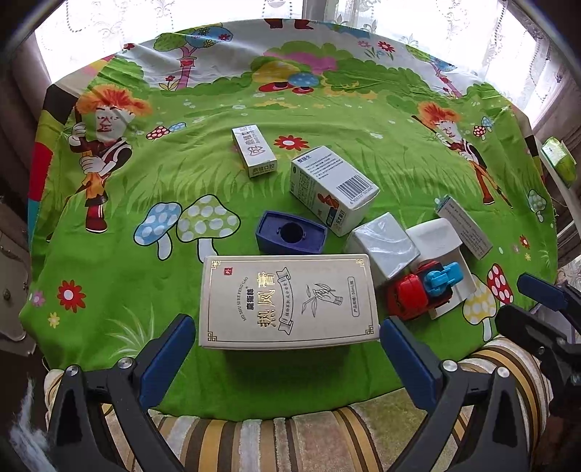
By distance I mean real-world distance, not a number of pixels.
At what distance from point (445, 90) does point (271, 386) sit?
2.086 feet

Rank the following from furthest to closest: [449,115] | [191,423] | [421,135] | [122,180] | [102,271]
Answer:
[449,115] → [421,135] → [122,180] → [102,271] → [191,423]

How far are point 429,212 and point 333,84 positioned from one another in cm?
29.9

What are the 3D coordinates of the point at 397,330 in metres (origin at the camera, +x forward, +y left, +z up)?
(0.092, -0.052, -0.037)

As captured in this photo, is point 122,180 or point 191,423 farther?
point 122,180

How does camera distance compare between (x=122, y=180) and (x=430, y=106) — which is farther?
(x=430, y=106)

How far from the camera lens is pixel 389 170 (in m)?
0.231

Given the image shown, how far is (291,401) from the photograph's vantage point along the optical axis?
0.428 ft

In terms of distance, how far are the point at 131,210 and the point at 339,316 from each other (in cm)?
21.7

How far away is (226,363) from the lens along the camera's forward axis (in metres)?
0.140

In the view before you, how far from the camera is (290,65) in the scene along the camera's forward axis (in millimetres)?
314

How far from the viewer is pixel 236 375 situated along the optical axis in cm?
13.7

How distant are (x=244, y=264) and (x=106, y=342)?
0.137 metres

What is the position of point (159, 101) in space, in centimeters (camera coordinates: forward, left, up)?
(26.3, 20.8, 24.5)

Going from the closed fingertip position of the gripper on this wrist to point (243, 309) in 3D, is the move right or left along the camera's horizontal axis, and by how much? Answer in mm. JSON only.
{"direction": "left", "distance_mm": 22}

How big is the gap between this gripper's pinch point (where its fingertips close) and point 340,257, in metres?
0.044

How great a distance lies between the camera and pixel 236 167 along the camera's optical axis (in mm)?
221

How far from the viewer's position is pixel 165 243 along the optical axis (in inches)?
6.90

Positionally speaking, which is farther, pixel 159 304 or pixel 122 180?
pixel 122 180

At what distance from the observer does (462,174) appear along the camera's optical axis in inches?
9.88

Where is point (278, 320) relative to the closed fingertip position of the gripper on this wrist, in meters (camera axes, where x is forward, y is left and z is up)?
(-0.023, 0.004, 0.000)

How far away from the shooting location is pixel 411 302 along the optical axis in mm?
134

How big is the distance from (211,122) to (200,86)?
117mm

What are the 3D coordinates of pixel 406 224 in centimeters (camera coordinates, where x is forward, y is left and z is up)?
(20.0, -12.0, 2.6)

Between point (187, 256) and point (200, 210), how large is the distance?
46mm

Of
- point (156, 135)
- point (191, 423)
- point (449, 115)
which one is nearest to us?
point (191, 423)

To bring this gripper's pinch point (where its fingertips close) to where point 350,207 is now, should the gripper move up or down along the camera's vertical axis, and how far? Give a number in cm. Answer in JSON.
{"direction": "up", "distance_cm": 6.7}
